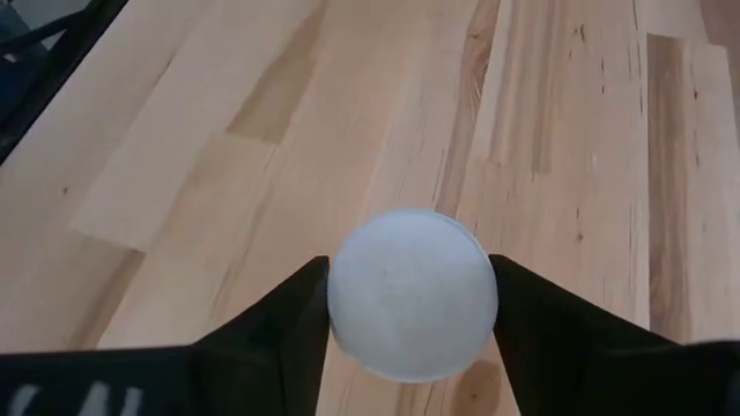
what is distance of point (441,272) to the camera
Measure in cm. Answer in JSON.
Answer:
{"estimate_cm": 9.6}
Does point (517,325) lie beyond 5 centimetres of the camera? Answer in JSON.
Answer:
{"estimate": true}
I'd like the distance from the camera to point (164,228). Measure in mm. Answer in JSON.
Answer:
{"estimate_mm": 173}
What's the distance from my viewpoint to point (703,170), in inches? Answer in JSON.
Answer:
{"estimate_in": 7.3}
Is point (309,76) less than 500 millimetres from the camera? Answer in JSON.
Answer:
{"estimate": true}
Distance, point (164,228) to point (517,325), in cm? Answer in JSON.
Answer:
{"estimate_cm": 15.9}
